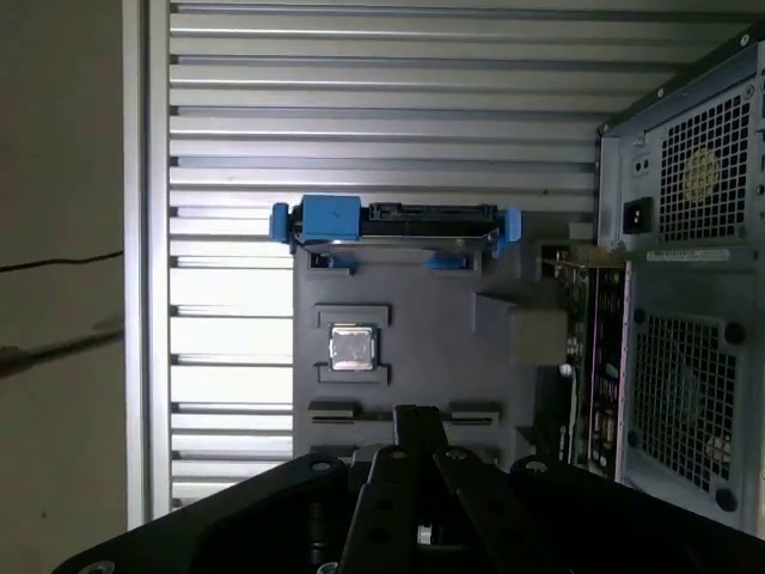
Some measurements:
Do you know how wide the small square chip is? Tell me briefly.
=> Around 1.4 in, I'd say.
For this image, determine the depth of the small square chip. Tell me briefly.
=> That's 14.1 in.
